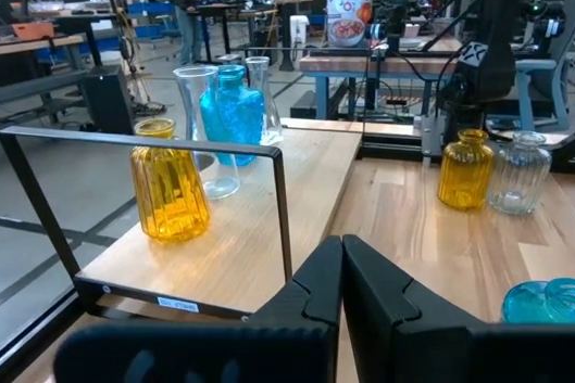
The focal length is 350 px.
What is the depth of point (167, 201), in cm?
33.2
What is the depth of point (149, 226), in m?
0.343
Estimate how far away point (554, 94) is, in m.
1.709
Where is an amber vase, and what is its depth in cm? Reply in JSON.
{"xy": [467, 154], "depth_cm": 44.0}
